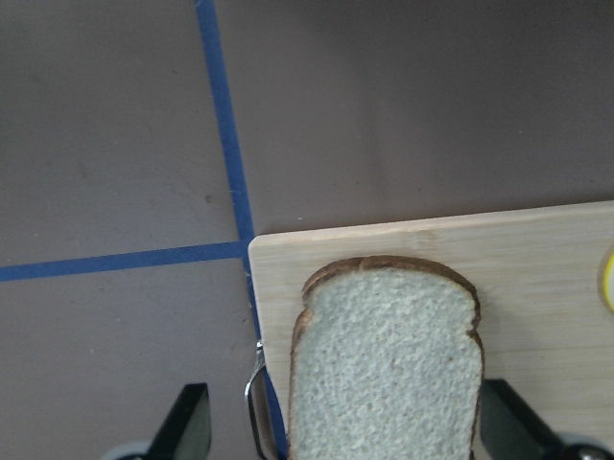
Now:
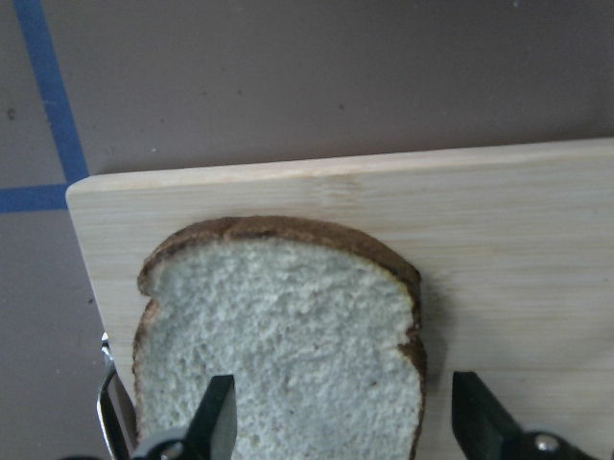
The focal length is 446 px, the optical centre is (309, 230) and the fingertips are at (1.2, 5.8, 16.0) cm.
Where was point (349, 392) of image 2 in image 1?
[434, 366]
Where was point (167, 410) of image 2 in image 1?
[310, 388]
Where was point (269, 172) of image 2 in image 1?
[379, 229]
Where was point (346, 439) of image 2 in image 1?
[432, 400]
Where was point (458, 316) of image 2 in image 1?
[498, 315]
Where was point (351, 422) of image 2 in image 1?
[436, 387]
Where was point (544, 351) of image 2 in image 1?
[554, 336]
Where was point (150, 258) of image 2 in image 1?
[311, 283]
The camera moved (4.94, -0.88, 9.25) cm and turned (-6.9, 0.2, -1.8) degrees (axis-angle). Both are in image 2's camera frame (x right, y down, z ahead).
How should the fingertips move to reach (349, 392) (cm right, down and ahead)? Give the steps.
Same point in image 1: (434, 366)
Lens distortion: small
Corrected for the turn = (434, 366) rotated by (6.9, -0.2, 1.8) degrees = (425, 313)
Shift in y = 313 - 392 = -79 px
Pixels from centre = 313 - 230 = 83 px
Depth = (focal length · move down - pixels from centre · move ahead) / shift = (446 · (-0.88) - 83 · 9.25) / (-79) = (-392.48 - 767.75) / (-79) = -1160.23 / (-79) = 14.7 cm
Right of the camera = (x - centre x) · depth / focal length = (349 - 309) · 14.7 / 446 = 1.3 cm
Down from the camera = (y - centre y) · depth / focal length = (392 - 230) · 14.7 / 446 = 5.3 cm
Offset = (right, down, depth) - fingertips = (1.3, 5.3, 14.7) - (1.2, 5.8, 16.0) = (0.1, -0.5, -1.3) cm
Between the fingers? yes
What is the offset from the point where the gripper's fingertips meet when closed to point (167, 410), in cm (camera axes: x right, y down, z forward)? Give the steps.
Same point in image 1: (310, 388)
Lens distortion: small
Corrected for the turn = (310, 388) rotated by (6.9, -0.2, 1.8) degrees = (304, 330)
Shift in x = 304 - 167 = 137 px
Pixels from centre = 304 - 309 = -5 px
Depth = (focal length · move right - pixels from centre · move ahead) / shift = (446 · 4.94 - (-5) · 9.25) / 137 = (2203.24 - (-46.25)) / 137 = 2249.49 / 137 = 16.4 cm
Right of the camera = (x - centre x) · depth / focal length = (167 - 309) · 16.4 / 446 = -5.2 cm
Down from the camera = (y - centre y) · depth / focal length = (410 - 230) · 16.4 / 446 = 6.6 cm
Offset = (right, down, depth) - fingertips = (-5.2, 6.6, 16.4) - (1.2, 5.8, 16.0) = (-6.4, 0.8, 0.4) cm
Between the fingers? no
